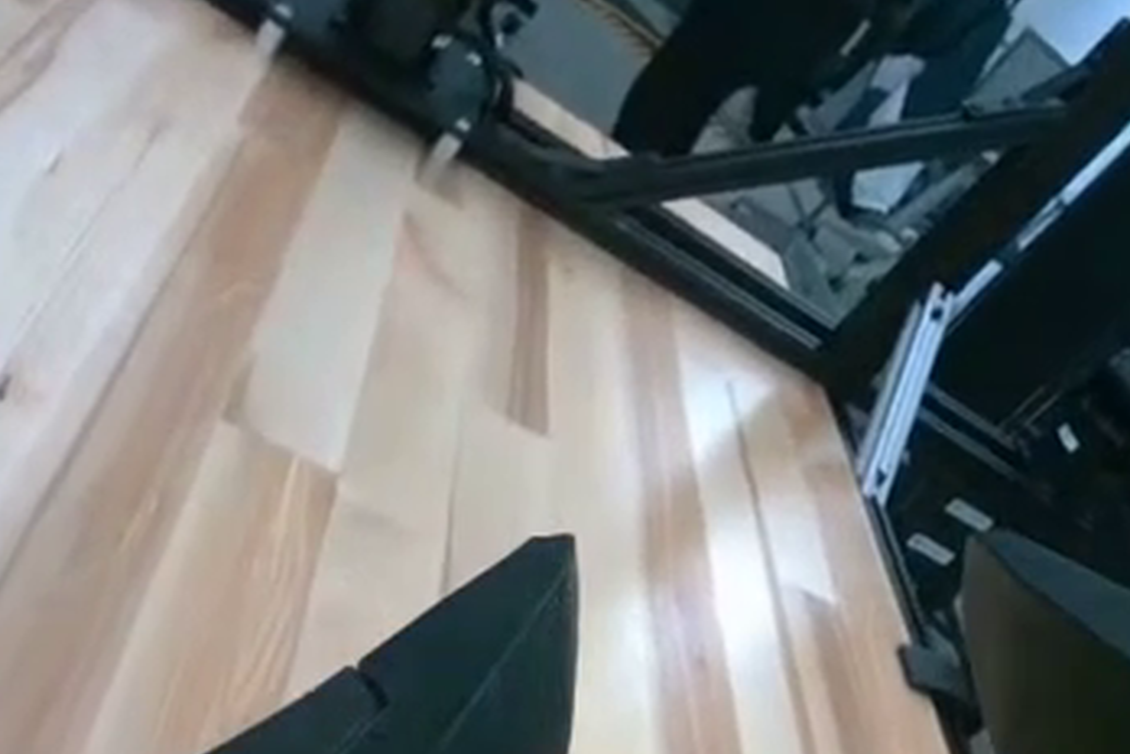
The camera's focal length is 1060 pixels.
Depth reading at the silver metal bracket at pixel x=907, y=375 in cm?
70.4 cm
